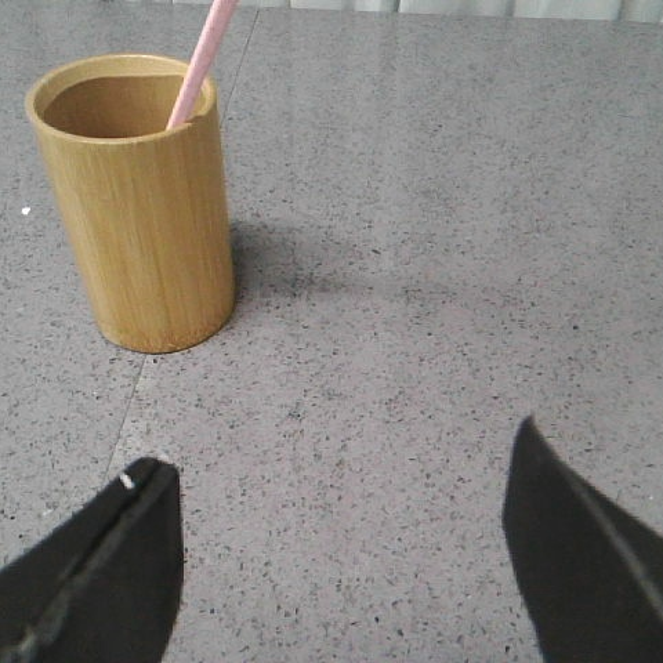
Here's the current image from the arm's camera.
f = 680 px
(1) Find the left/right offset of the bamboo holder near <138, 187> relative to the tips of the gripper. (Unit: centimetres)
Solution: Left: 8.5cm.
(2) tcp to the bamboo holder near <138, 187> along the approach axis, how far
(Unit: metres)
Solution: 0.195m.
